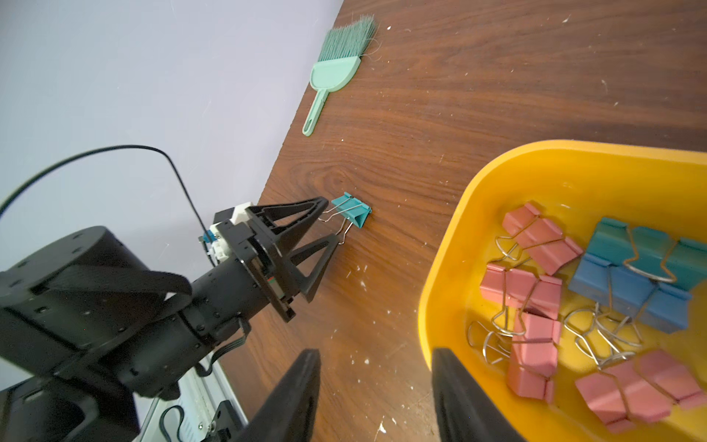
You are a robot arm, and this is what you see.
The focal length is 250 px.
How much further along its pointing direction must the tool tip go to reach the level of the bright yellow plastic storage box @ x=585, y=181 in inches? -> 4.2 inches
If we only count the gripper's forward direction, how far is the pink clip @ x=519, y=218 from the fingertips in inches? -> 4.9 inches
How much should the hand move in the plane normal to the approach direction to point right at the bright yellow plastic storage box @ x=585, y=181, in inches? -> right by 6.1 inches and up by 1.4 inches
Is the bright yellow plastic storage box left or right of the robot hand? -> right
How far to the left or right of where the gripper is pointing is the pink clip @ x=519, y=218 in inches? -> right by 5.0 inches
